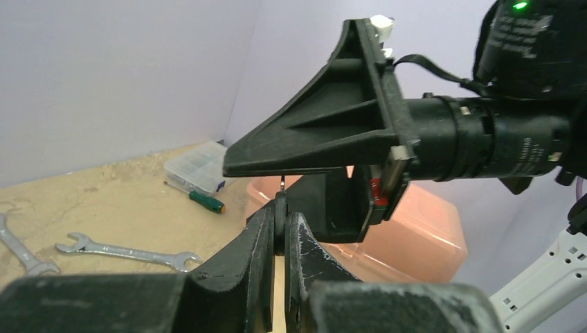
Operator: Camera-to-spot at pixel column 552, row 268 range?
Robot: Somewhere near 38.1 centimeters.
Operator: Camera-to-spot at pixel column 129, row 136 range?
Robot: Somewhere near 69.9 centimeters.
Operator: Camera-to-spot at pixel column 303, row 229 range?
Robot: Somewhere near 11.2 centimeters.
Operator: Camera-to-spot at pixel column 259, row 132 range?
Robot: Somewhere near 15.7 centimeters.
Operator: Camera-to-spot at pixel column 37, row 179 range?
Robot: Somewhere near 57.3 centimeters.
